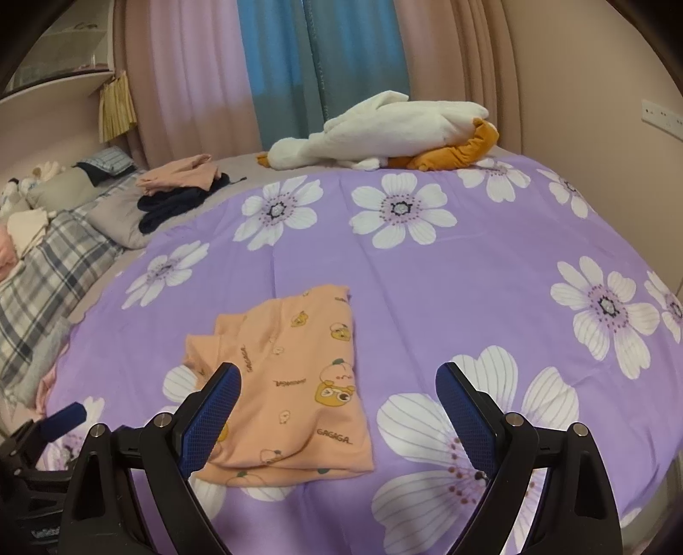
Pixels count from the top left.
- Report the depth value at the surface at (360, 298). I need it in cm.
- The camera is 37.2 cm from the surface at (360, 298).
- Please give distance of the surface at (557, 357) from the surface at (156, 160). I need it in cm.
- Straight line: 193.6 cm.
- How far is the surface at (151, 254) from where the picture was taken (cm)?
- It's about 63.9 cm away.
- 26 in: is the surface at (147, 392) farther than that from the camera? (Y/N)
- N.
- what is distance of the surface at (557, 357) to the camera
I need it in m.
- 0.232 m.
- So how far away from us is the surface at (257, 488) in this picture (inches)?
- It's roughly 7.3 in from the lens.
